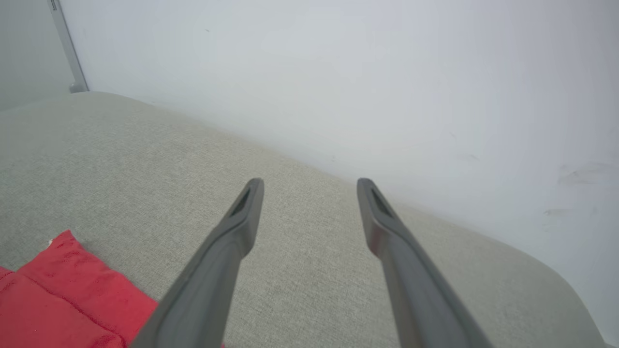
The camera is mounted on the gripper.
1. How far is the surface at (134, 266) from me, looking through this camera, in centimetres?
about 24.4 cm
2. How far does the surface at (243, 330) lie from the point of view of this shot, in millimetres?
about 217 mm
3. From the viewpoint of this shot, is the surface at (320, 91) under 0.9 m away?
yes
